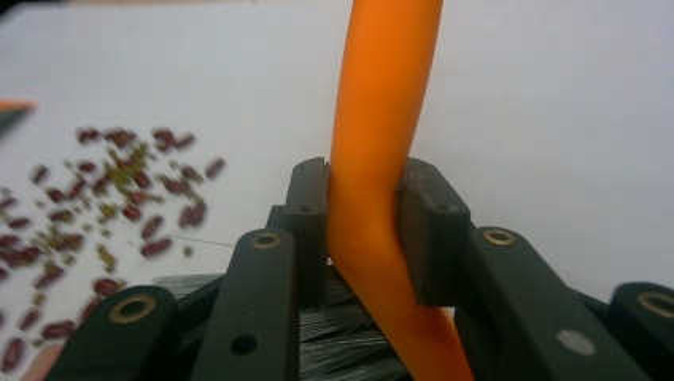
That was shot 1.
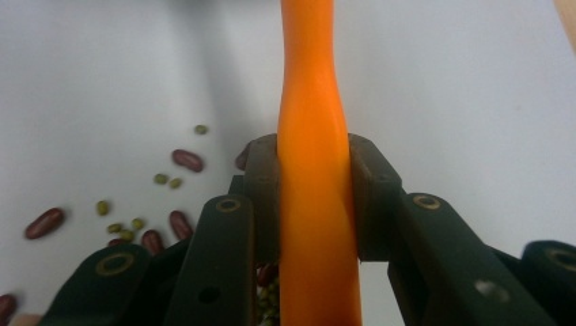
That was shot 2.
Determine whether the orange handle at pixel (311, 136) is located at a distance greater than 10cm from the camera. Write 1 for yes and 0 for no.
0
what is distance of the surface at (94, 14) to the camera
~13.4cm
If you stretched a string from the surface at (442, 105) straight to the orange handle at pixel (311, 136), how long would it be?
~13.6cm
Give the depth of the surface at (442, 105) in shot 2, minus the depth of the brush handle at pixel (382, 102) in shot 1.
9.2cm
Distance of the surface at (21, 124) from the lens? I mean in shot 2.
~12.0cm
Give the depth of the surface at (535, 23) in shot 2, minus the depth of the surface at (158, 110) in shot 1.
-6.3cm
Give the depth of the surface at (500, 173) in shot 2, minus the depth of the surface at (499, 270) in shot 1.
11.7cm
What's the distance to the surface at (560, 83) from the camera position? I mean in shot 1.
~21.0cm
